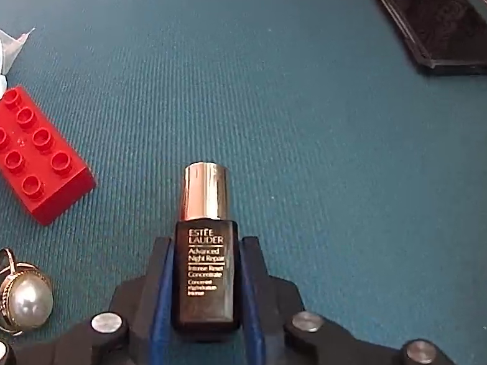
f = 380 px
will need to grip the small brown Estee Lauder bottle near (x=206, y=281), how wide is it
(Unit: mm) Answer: about 18 mm
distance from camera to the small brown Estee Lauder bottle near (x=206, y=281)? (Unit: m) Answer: about 0.103 m
